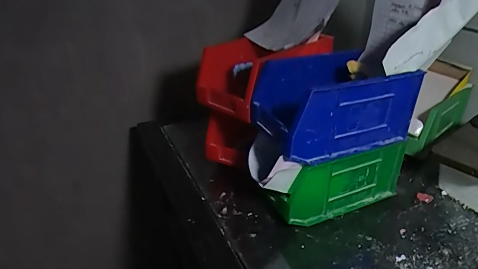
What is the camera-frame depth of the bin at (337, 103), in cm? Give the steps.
Opposite edges: (251, 114), (419, 93)
Actual size across the view ~ 19.6 cm
Size in pixels = sqrt((419 - 251)**2 + (114 - 93)**2) = 169 px
Focal length ~ 370 px
Distance from the camera = focal length * actual size / size in pixels = 370 * 19.6 / 169 = 42.9 cm
